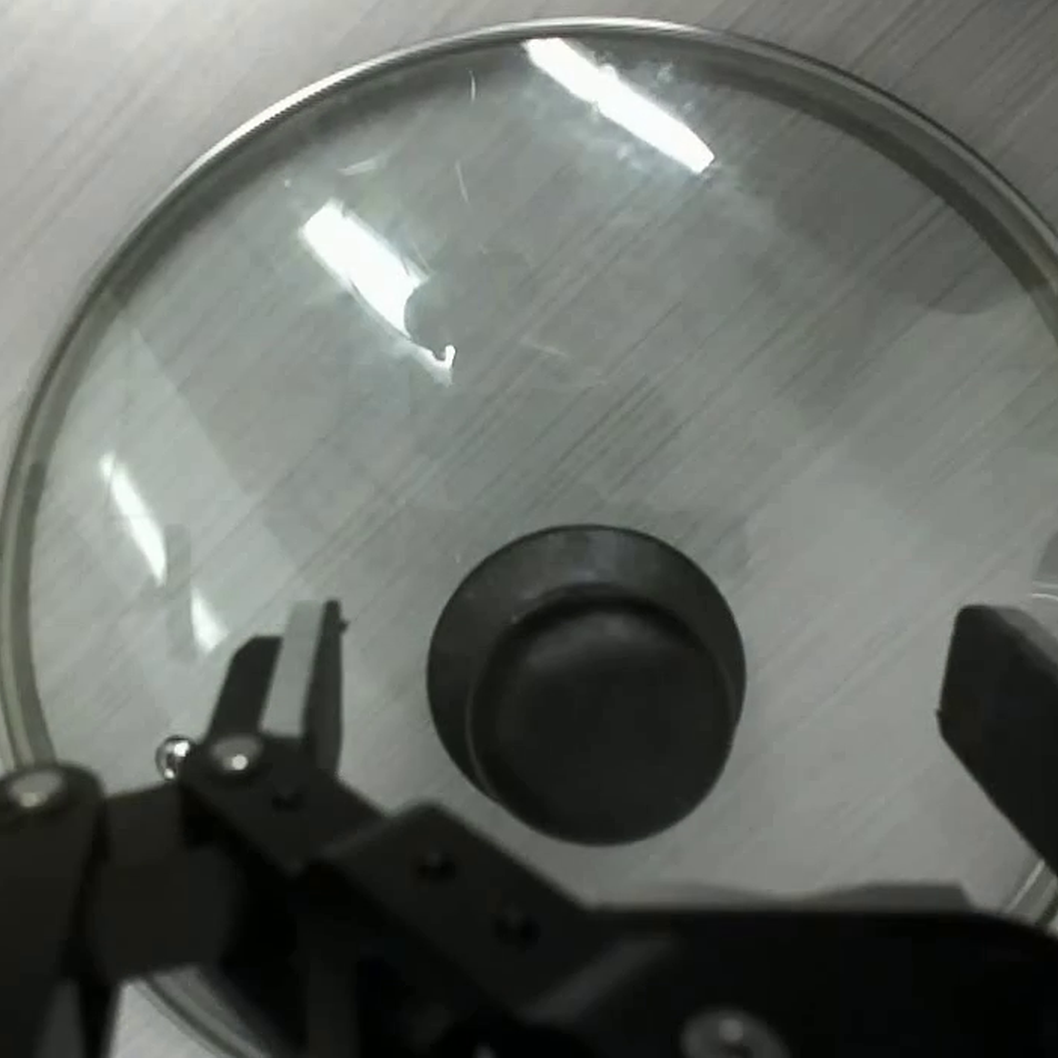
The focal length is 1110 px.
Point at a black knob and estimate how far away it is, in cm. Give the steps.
Location: (587, 648)
Opposite edges: (433, 639), (735, 723)
Size in the image = sqrt((735 - 433)^2 + (723 - 639)^2) = 313 px
Actual size: about 5.5 cm
Distance from the camera = focal length * actual size / size in the image = 1110 * 5.5 / 313 = 19.5 cm
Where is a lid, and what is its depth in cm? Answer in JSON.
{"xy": [587, 276], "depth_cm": 22.9}
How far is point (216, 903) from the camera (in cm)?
11.3
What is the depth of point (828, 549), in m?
0.234
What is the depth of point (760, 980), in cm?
8.5
